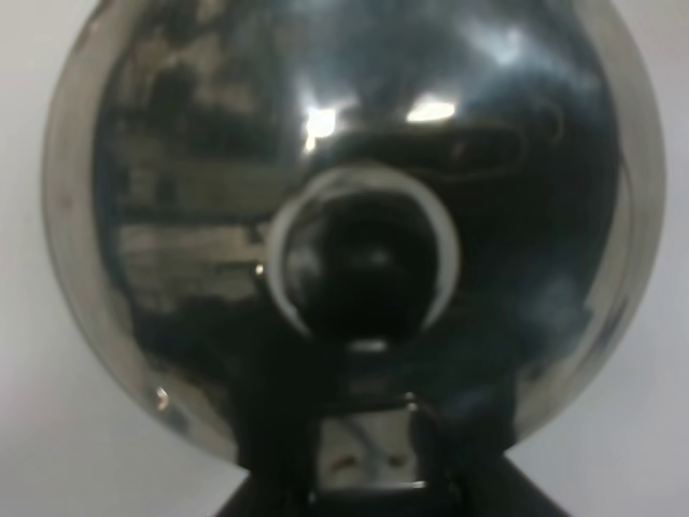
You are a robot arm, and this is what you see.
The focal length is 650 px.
> How far away does the spot at pixel [42, 115] sit from the point where this was shot? Measure in metres.
0.175 m.
> Camera distance of the spot at pixel [29, 293]? Measure in metres.
0.182 m.
> How much distance separates the camera from the spot at pixel [1, 208]? Measure in metres.
0.172 m.
> distance from camera to the spot at pixel [34, 193]? Measure in metres.
0.178 m.
> Say the depth of the spot at pixel [18, 445]. Measure in metres.
0.189 m.
> What's the distance from my viewpoint to the spot at pixel [23, 312]? Measure in metres.
0.182 m.
